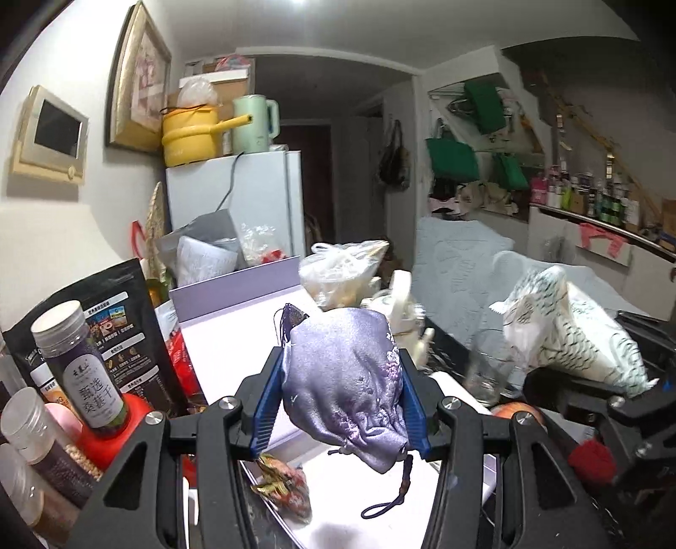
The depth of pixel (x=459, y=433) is 60 mm.
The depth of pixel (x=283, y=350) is 109 mm.
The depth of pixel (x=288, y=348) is 106 mm.
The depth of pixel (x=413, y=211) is 2003 mm.
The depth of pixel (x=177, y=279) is 483 mm.
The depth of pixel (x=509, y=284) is 483 mm.
